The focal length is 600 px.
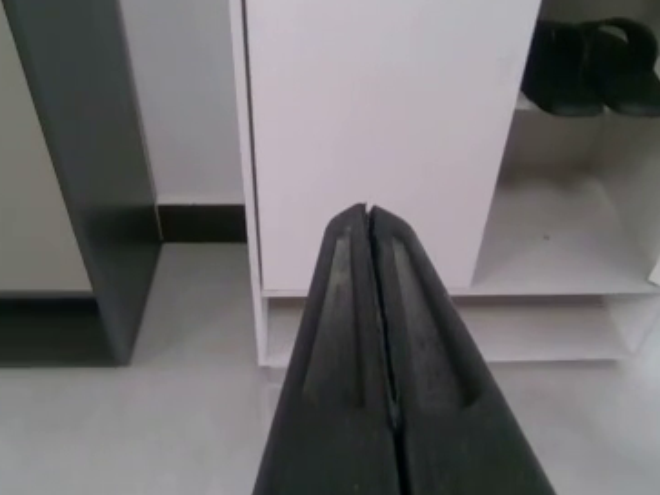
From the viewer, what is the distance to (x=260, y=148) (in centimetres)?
58.1

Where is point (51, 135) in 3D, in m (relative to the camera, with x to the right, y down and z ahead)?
(-0.261, -0.105, 0.564)

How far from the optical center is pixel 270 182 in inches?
23.95

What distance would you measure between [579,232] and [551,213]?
0.045m

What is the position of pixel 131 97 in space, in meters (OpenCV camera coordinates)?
(-0.267, -0.201, 0.810)

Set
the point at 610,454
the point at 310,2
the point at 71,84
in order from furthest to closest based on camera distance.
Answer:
1. the point at 610,454
2. the point at 71,84
3. the point at 310,2

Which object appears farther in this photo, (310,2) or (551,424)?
(551,424)

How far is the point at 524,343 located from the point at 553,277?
121mm

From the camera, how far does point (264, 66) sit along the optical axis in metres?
0.527

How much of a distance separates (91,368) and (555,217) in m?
0.659

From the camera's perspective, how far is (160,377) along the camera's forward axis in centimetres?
80.4

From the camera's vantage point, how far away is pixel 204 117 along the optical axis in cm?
85.5

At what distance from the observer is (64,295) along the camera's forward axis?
2.299 ft

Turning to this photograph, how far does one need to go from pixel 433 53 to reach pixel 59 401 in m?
0.620

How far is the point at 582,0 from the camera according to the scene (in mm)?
784

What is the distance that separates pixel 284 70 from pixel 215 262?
0.477m

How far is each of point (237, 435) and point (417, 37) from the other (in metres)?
0.509

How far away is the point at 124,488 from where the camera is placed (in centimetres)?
70.1

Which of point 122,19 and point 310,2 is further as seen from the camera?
point 122,19

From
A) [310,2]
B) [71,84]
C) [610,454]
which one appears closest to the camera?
[310,2]

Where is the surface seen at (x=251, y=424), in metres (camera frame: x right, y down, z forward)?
(-0.100, 0.223, 0.762)

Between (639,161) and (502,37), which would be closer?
(502,37)

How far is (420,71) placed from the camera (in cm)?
54.0
